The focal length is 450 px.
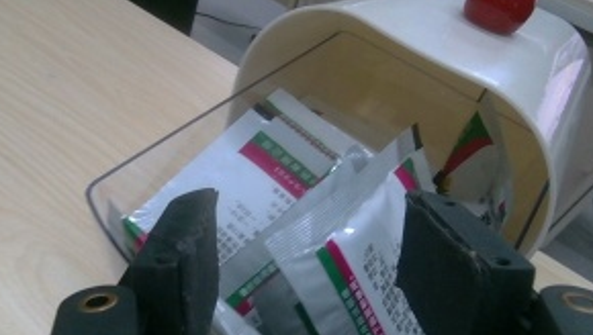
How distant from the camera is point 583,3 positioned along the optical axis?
4.125ft

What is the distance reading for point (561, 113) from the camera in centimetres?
15.8

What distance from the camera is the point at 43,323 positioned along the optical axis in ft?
0.793

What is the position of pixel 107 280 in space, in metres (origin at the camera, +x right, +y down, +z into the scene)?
(-0.122, 0.073, 0.275)

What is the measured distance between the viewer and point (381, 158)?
151 millimetres

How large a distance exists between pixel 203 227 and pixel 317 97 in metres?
0.169

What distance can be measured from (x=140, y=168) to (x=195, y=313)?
0.091 m

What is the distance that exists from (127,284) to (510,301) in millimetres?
60

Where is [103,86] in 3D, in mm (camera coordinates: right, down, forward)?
(-192, -80, 434)

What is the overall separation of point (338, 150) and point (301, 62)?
0.156 ft

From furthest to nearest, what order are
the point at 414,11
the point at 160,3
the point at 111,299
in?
the point at 160,3 → the point at 414,11 → the point at 111,299

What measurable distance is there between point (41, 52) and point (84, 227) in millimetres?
246

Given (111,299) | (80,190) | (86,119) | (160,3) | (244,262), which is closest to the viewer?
(111,299)

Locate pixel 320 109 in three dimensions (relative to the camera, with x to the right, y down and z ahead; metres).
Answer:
(0.011, -0.029, 0.228)

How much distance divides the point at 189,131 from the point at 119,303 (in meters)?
0.110

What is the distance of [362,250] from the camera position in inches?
4.92

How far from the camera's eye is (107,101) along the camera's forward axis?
41.9 cm

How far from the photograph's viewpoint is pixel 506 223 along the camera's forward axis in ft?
0.537

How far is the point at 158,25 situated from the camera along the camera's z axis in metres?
0.573

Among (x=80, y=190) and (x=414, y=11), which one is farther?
(x=80, y=190)

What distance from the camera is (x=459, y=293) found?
0.248 feet

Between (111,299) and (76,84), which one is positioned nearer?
(111,299)

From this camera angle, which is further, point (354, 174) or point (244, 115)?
point (244, 115)
